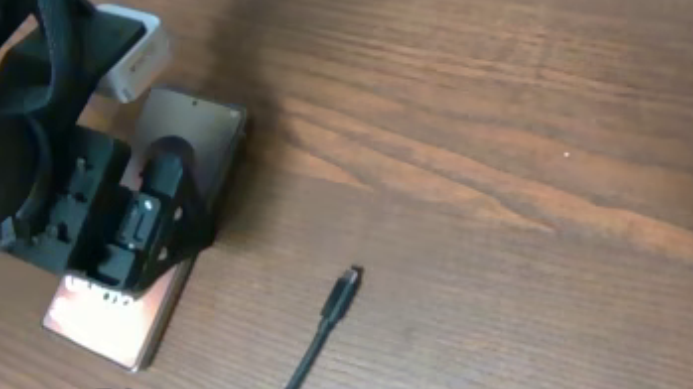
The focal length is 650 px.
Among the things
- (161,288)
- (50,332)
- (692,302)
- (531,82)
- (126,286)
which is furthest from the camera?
(50,332)

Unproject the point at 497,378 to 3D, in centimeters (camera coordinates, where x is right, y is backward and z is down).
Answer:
(7.5, -31.1, 9.0)

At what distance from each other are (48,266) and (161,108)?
0.137m

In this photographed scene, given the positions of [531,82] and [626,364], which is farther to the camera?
[531,82]

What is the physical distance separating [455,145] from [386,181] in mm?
43

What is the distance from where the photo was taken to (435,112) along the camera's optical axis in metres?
0.361

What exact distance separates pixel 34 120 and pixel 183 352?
0.153m

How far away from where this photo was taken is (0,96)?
282 millimetres

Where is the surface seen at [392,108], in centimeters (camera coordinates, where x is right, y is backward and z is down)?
(2.7, -37.1, -5.0)

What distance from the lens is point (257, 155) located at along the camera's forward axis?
1.293ft

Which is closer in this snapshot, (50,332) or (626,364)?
(626,364)

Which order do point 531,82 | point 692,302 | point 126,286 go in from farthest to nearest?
point 531,82, point 126,286, point 692,302

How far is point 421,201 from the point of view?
13.77 inches

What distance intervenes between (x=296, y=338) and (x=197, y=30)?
8.42 inches

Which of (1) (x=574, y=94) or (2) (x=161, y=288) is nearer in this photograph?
(1) (x=574, y=94)

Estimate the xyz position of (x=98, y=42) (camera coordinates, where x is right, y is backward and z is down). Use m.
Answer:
(-0.113, -0.312, -0.070)

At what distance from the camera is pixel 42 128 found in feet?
0.964

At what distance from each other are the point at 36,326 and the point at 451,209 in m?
0.263

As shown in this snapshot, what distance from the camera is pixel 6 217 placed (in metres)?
0.294

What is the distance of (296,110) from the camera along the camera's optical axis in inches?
15.48

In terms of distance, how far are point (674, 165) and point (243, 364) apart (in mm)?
251

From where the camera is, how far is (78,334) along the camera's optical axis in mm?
389

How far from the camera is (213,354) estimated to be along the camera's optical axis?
0.369 metres
